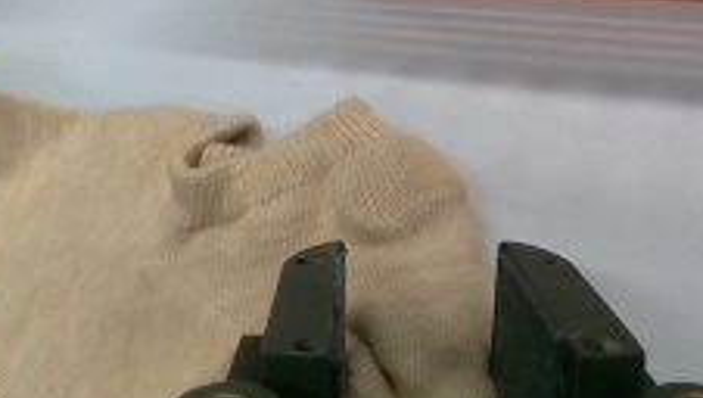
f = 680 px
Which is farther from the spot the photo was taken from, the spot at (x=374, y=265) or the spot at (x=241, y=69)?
the spot at (x=241, y=69)
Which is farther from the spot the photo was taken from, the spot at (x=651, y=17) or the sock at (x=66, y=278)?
the spot at (x=651, y=17)
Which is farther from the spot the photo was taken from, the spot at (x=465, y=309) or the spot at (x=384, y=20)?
the spot at (x=384, y=20)
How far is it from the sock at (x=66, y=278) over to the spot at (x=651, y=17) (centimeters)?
around 13.6 centimeters
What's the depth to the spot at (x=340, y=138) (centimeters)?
around 13.0 centimeters
